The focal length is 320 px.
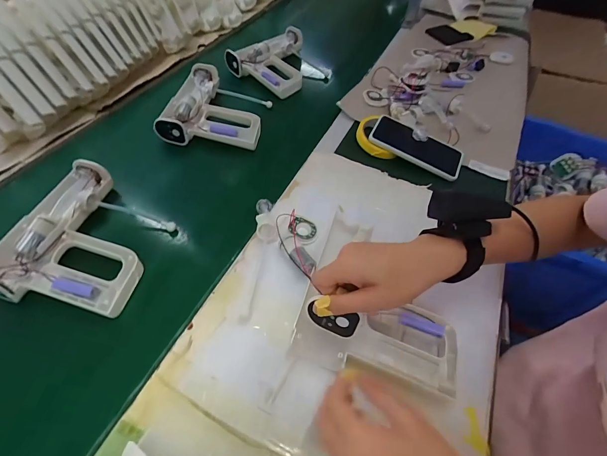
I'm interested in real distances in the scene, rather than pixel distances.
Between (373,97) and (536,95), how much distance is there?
46.4cm

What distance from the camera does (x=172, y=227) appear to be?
18.71 inches

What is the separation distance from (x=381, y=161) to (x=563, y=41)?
82.6cm

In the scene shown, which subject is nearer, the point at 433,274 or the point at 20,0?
the point at 433,274

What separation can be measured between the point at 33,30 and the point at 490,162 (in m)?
1.03

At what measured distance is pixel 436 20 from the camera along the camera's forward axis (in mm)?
913

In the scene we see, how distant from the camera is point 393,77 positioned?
0.70m

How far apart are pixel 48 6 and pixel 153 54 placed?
0.20 metres

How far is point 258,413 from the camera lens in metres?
0.33

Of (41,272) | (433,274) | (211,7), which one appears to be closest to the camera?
(433,274)

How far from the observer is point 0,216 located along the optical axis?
0.58m

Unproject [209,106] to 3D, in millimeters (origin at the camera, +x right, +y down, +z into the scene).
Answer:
(-183, -237, 625)

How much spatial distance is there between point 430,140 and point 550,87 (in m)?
0.50

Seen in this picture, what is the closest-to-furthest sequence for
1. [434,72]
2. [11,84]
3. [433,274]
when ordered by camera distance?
[433,274]
[11,84]
[434,72]

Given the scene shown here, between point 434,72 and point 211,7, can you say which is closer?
point 434,72

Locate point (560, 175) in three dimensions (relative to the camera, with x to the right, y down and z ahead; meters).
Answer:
(0.568, -0.115, 0.706)

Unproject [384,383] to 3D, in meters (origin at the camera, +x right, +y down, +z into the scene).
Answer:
(0.086, 0.166, 0.341)

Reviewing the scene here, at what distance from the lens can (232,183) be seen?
0.65 metres

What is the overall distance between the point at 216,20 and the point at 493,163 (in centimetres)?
84.5

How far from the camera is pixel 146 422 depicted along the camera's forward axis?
0.31 metres

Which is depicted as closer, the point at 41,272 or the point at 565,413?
the point at 565,413

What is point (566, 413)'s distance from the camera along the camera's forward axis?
0.33 m

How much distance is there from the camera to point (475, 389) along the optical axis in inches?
14.09
